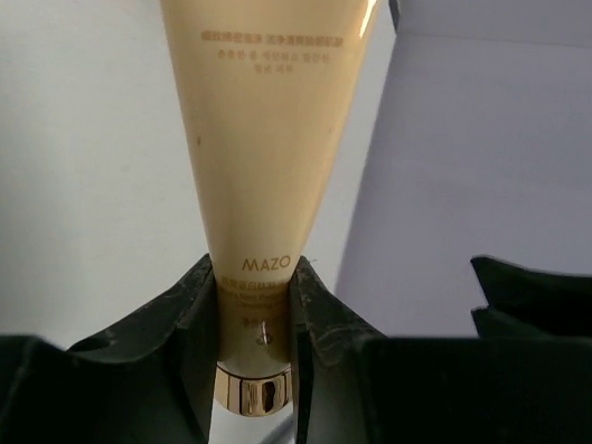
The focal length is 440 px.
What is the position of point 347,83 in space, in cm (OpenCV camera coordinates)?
(1.0, -2.8, 8.9)

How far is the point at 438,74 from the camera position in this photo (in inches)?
32.17

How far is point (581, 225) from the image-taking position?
0.73 m

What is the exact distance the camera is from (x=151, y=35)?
229 mm

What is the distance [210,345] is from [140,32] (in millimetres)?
178

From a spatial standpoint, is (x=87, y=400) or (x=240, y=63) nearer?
(x=87, y=400)

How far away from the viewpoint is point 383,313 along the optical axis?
81.6cm

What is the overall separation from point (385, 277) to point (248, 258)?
74.1 cm

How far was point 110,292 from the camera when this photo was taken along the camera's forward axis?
246 millimetres

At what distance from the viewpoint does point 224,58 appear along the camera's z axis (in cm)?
7.9

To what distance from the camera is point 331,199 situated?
629mm

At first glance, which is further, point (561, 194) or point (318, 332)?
point (561, 194)

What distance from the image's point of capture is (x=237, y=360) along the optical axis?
125 millimetres

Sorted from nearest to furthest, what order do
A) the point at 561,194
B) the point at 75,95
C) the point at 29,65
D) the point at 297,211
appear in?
the point at 297,211, the point at 29,65, the point at 75,95, the point at 561,194

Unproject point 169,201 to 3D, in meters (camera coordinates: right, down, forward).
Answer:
(-0.082, -0.013, 0.279)

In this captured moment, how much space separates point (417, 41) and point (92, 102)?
762 mm

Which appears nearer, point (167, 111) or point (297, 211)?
point (297, 211)

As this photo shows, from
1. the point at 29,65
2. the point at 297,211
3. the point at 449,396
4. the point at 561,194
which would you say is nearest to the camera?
the point at 449,396

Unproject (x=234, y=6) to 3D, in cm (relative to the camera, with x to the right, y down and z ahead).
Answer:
(-1.1, -3.8, 7.5)

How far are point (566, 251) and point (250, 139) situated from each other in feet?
2.61

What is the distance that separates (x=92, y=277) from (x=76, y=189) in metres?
0.05

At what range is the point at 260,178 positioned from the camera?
0.09 m

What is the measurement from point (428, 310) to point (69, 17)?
739 mm
